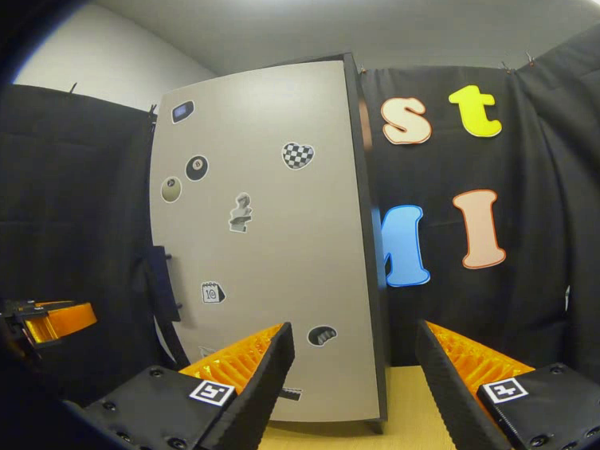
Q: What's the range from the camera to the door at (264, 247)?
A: Maybe 15.7in.
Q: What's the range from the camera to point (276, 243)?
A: Maybe 15.4in.
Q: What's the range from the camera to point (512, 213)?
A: Maybe 26.7in.
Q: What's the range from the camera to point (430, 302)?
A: Maybe 30.4in.
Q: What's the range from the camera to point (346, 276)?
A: Maybe 14.3in.
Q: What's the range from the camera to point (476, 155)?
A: Maybe 29.3in.
